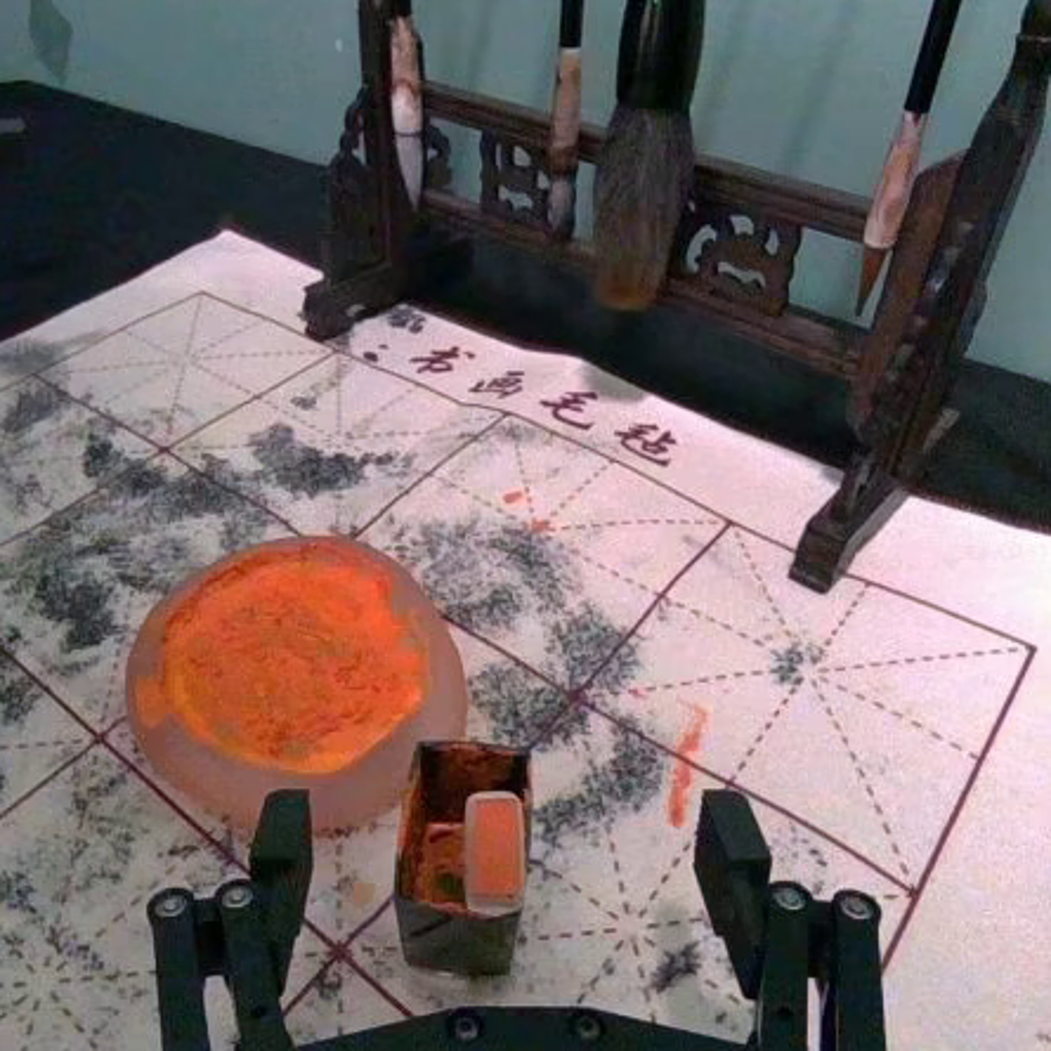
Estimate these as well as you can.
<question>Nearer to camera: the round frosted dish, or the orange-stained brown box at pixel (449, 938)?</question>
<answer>the orange-stained brown box</answer>
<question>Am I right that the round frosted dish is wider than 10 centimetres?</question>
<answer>no</answer>
